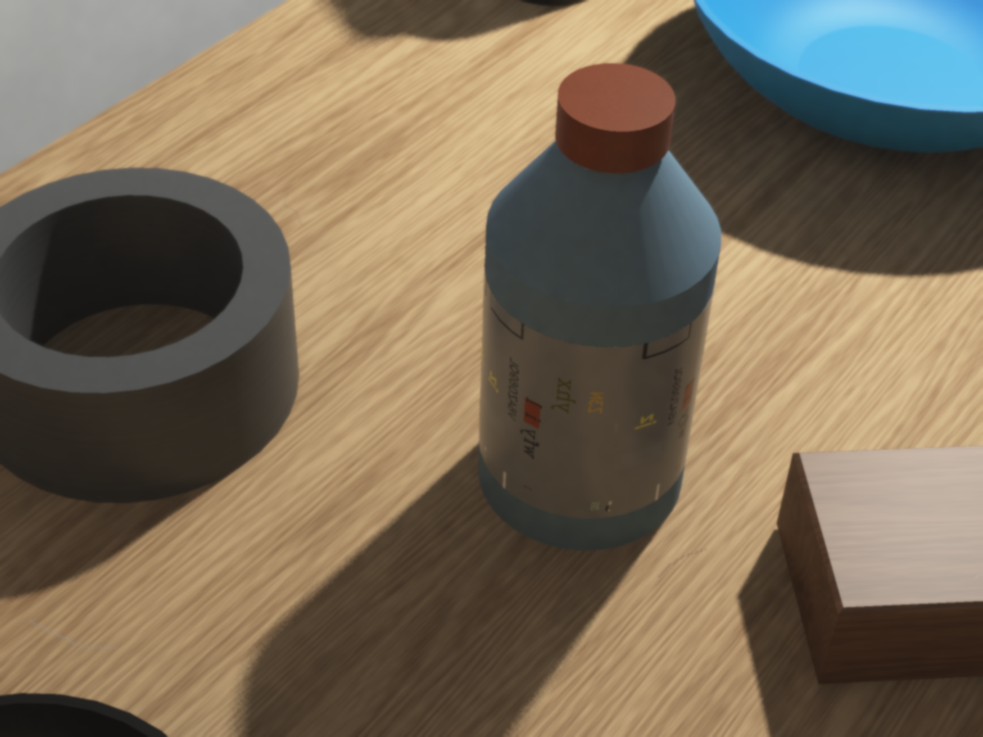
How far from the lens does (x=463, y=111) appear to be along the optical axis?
25.58 inches

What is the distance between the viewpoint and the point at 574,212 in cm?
41.9

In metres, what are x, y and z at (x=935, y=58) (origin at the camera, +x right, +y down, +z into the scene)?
(0.185, -0.129, 0.679)

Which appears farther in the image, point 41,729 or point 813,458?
point 813,458

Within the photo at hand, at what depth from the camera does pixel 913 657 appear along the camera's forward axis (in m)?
0.451

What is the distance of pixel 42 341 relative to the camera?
546mm

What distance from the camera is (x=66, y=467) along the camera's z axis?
19.29 inches

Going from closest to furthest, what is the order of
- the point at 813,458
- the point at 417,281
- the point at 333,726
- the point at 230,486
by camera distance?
the point at 333,726, the point at 813,458, the point at 230,486, the point at 417,281

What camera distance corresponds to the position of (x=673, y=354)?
0.443 meters

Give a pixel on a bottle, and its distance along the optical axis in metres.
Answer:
(595, 319), 0.425 metres

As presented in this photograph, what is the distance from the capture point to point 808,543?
1.515 feet

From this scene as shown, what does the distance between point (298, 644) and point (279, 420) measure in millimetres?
85

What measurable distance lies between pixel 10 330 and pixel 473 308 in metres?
0.160

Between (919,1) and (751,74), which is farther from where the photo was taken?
(919,1)

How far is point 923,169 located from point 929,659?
0.243 m

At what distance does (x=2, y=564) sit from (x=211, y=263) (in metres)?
0.122

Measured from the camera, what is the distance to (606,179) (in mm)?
416

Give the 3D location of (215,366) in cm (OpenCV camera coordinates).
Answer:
(-8.0, -0.1, 47.6)
